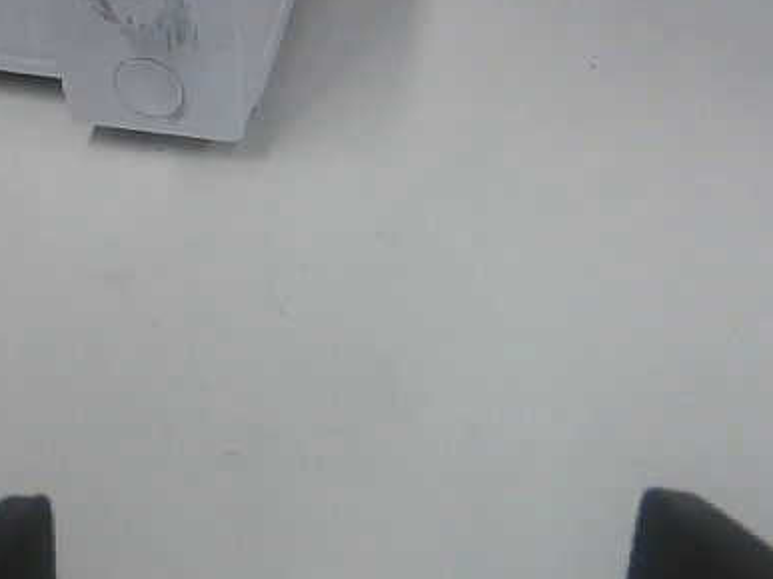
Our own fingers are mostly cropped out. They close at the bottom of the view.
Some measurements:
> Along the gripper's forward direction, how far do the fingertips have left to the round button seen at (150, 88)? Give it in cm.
about 40.8 cm
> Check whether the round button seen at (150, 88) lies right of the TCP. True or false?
false
